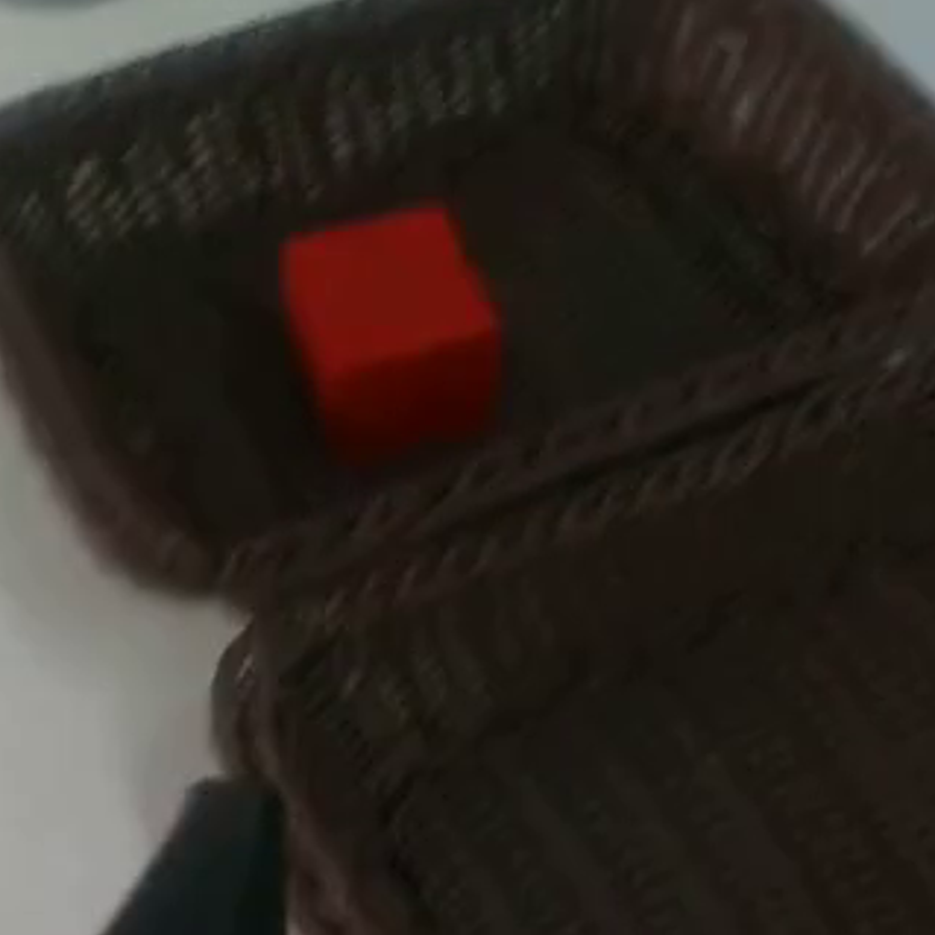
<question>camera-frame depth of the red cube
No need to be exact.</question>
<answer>499 mm</answer>
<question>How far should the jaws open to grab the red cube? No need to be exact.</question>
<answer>55 mm</answer>
